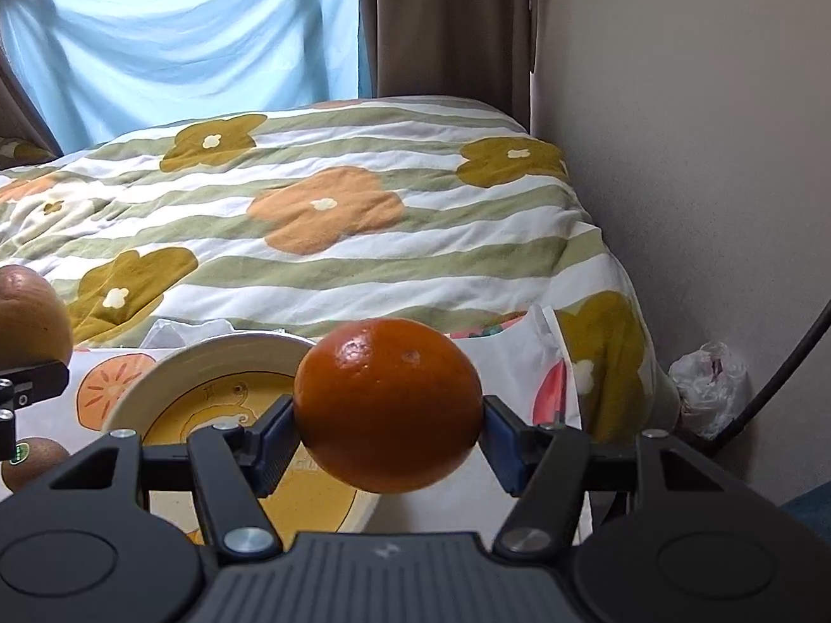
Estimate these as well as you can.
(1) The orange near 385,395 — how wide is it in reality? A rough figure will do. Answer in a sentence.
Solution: The physical width of the orange near 385,395 comes out to 5 centimeters.
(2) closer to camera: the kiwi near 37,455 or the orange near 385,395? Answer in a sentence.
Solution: Between the kiwi near 37,455 and the orange near 385,395, the one that comes first in depth is the orange.
